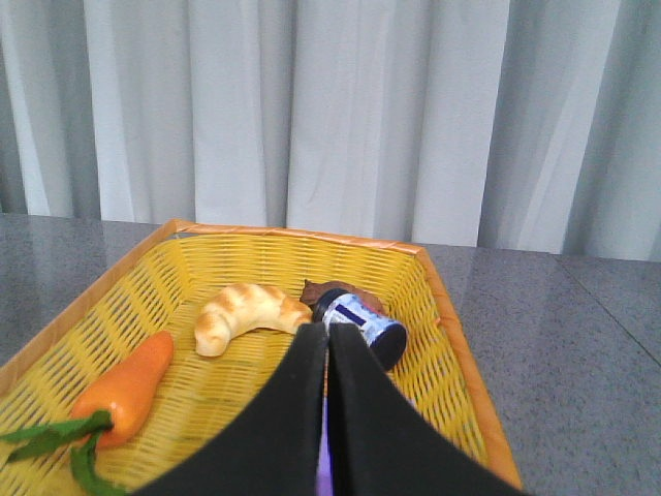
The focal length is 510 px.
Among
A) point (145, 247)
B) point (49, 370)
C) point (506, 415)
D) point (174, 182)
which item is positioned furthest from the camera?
point (174, 182)

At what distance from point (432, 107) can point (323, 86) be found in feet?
0.476

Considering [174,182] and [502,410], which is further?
[174,182]

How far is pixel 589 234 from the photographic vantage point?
2.490 feet

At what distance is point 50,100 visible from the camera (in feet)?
2.271

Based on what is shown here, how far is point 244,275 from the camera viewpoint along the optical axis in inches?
21.59

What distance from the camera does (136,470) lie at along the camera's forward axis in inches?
12.70

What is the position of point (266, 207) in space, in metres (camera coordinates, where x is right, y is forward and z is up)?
(-0.086, 0.729, 0.041)

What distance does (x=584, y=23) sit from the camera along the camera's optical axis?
0.613 metres

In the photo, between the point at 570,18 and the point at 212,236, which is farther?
the point at 570,18

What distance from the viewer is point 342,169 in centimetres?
69.4

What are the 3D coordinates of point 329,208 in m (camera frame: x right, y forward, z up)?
(0.004, 0.718, 0.039)

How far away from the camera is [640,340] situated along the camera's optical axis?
20.87 inches

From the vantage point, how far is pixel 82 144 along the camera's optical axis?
2.377 ft

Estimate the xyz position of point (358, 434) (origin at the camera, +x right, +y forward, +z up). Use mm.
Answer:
(4, 69, -27)

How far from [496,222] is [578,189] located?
11.9cm

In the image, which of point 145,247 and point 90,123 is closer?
point 145,247

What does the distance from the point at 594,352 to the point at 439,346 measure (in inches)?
8.12

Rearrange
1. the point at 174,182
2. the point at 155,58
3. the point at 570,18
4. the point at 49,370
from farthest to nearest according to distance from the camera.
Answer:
the point at 174,182
the point at 155,58
the point at 570,18
the point at 49,370

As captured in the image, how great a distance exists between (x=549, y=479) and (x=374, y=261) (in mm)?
266

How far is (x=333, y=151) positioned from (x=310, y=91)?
3.28 inches

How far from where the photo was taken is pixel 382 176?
725 mm

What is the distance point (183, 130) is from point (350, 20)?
0.889ft
